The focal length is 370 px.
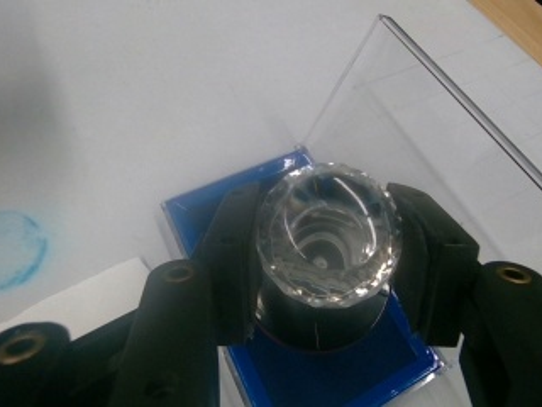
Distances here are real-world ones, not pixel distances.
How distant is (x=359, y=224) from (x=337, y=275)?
16 mm

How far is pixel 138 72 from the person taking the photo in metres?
0.262

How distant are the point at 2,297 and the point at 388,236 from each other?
0.628ft

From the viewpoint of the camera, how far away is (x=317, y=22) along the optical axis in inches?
11.61

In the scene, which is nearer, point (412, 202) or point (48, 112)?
point (412, 202)

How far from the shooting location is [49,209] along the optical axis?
0.691ft

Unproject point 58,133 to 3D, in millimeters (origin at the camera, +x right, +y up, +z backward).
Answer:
(-131, 44, -235)

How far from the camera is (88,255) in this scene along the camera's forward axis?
7.81 inches

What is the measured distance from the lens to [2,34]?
0.274 metres

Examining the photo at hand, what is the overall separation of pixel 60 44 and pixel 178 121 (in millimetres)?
113

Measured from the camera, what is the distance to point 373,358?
6.40 inches

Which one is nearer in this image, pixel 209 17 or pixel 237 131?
pixel 237 131

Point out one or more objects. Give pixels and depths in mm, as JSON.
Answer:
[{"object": "stamp", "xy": [327, 229], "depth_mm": 98}]

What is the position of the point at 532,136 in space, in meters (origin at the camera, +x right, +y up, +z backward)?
(0.184, 0.047, -0.246)

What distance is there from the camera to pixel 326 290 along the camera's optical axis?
0.085m

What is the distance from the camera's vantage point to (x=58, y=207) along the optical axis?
21.1 cm

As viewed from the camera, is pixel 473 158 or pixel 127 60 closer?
pixel 473 158

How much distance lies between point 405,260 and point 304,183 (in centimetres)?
3.3
